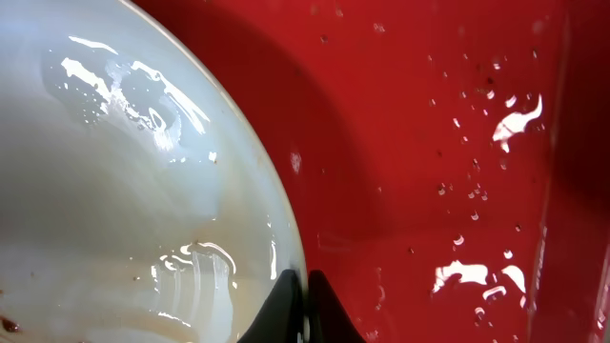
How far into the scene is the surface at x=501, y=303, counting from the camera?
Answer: about 116 mm
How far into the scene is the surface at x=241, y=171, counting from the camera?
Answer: about 100 mm
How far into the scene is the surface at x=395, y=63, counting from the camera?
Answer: about 95 mm
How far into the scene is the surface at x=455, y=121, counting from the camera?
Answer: about 99 mm
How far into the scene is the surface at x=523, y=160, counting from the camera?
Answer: about 101 mm
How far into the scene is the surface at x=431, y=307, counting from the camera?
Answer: about 117 mm
